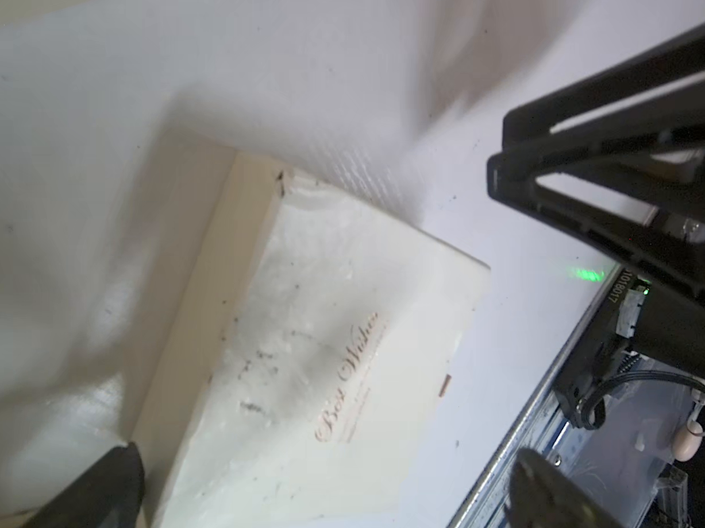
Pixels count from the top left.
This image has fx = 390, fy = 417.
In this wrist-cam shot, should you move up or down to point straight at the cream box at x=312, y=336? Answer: up
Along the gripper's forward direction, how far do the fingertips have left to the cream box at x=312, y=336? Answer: 0.9 inches
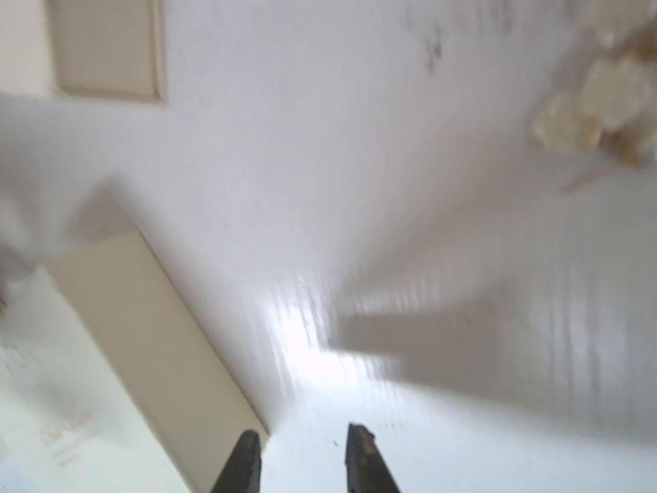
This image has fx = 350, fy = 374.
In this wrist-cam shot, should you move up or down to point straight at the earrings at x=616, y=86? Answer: up
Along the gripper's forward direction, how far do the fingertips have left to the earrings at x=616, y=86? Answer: 0.6 inches
